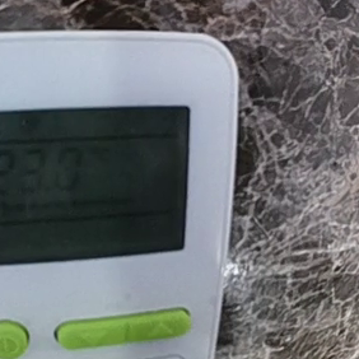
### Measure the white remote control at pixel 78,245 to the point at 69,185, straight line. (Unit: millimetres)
Just about 11 mm.

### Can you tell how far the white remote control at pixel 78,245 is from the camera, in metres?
Roughly 0.073 m.

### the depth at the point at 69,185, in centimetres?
That's 7.0 cm.

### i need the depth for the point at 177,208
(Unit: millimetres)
The camera is 78 mm from the point at 177,208.

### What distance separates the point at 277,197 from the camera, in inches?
4.1 in.

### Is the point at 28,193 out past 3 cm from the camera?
yes

